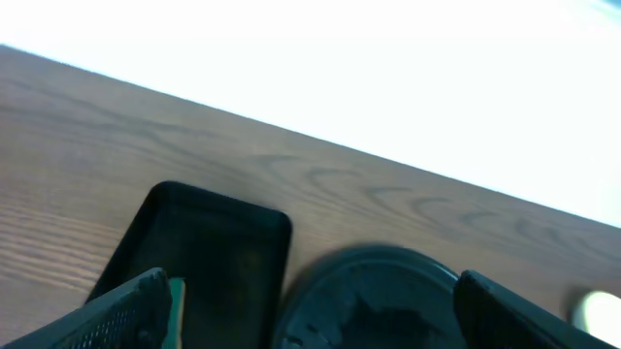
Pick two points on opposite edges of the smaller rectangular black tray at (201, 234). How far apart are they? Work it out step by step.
Real size ≈ 19.3 cm
Edges: (118, 246), (279, 293)
Apparent size = √((279 − 118)² + (293 − 246)²) = 168 px
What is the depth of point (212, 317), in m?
0.361
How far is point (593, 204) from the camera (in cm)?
70.4
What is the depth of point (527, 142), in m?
0.590
